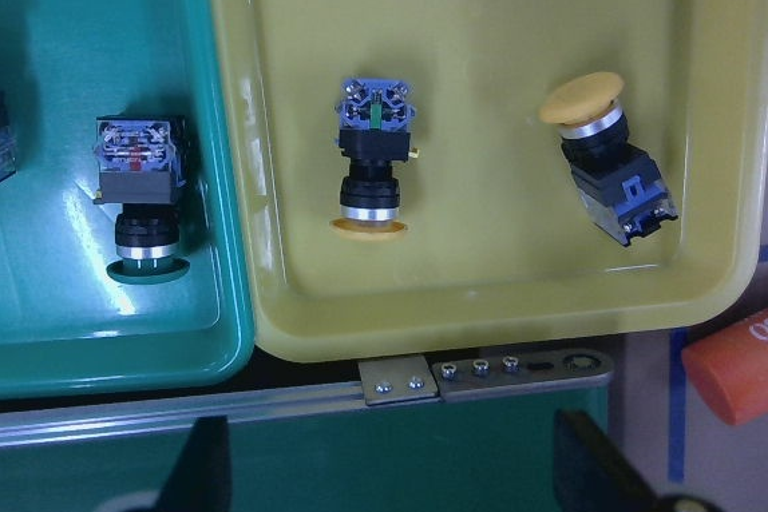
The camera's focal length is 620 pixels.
Required end-effector translation to the yellow-capped button at column 582, row 100, in cm? Format: JSON Count right and down and forward as positive.
Answer:
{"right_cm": 9.2, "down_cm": -9.3, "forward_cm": 12.2}
What's the distance from the claw tips to the orange cylinder at column 724, row 364, in cm? Format: JSON
Answer:
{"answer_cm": 24.7}
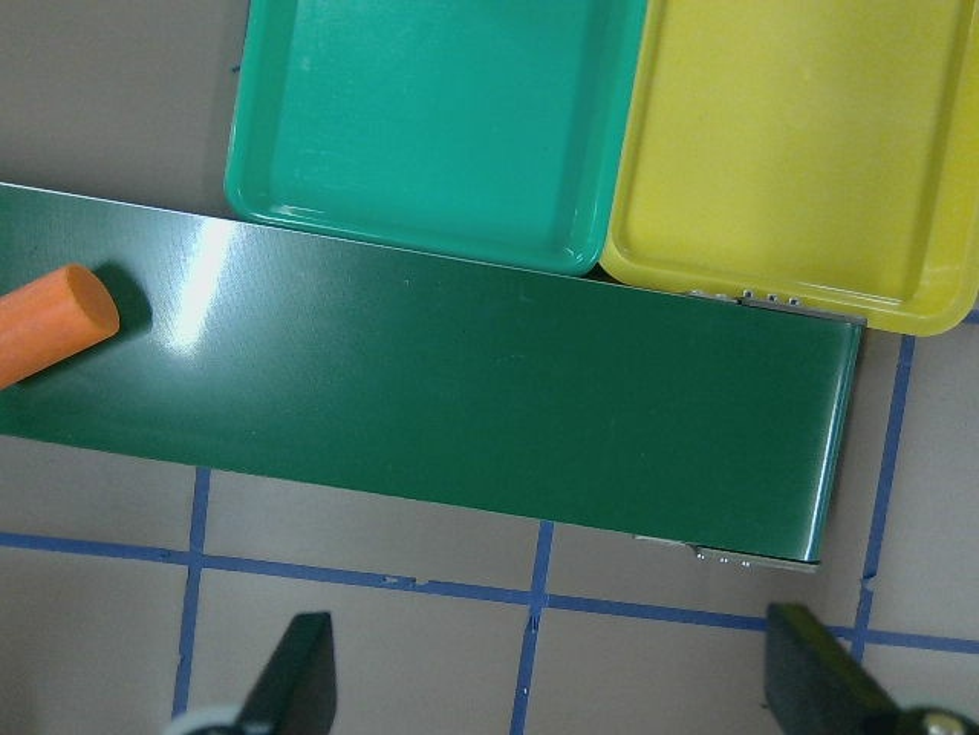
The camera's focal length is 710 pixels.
Required end-effector translation to the green tray at column 456, row 129, in cm? Format: JSON Count right and down and forward as positive.
Answer:
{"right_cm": -3.8, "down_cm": -18.3, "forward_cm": 34.6}
What's the distance from the claw tips to the orange cylinder at column 58, row 314, in cm? Format: JSON
Answer:
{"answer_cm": 36.3}
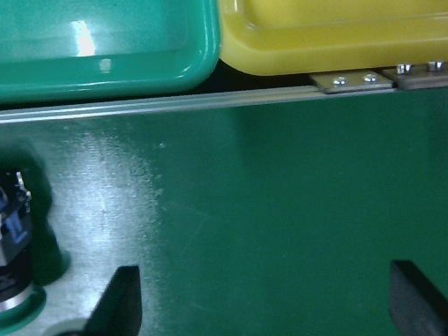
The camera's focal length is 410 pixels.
Required end-effector translation to the green tray at column 72, row 5, in cm? Format: JSON Count right and down and forward as positive.
Answer:
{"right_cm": -10.7, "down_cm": -11.8, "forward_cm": 9.8}
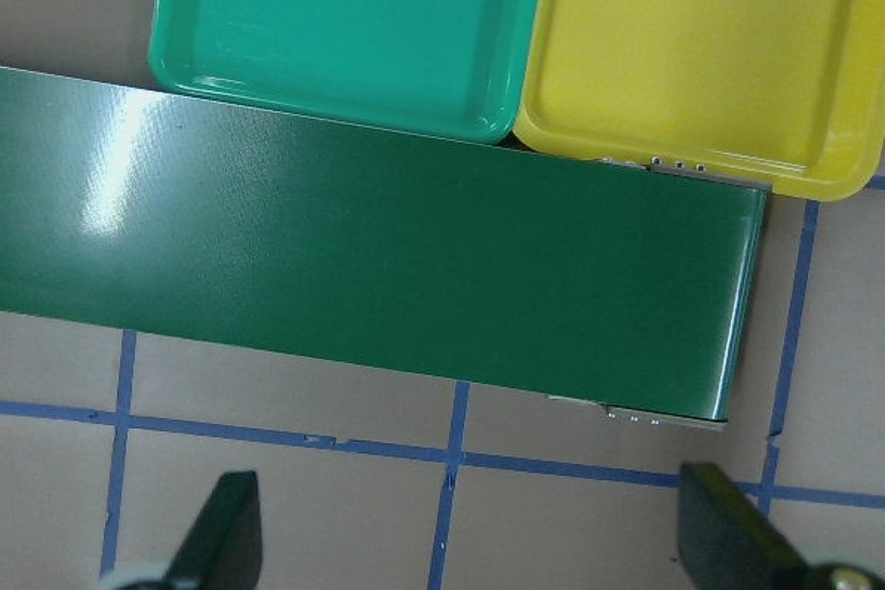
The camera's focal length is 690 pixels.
Required end-effector translation to the green tray at column 372, row 3, in cm? Format: JSON Use signs: + is right and down and forward.
Answer:
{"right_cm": -4.2, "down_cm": -18.2, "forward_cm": 34.6}
